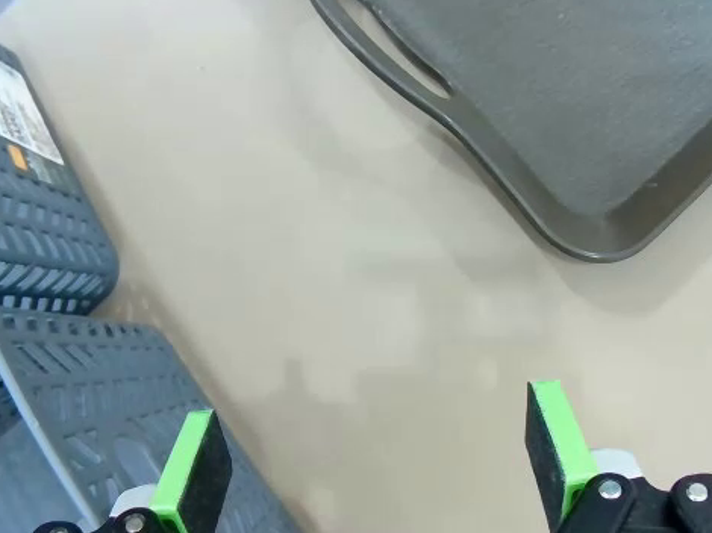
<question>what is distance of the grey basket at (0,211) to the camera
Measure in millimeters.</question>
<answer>187 mm</answer>
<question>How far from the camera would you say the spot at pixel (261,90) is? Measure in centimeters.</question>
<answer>26.7 cm</answer>
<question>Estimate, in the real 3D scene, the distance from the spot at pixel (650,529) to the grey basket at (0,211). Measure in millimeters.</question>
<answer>233 mm</answer>
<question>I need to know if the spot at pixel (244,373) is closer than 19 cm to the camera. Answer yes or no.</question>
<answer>no</answer>
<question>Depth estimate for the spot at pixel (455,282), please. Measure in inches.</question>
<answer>9.6 in</answer>
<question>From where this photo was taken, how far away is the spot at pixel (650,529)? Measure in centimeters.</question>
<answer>8.4 cm</answer>
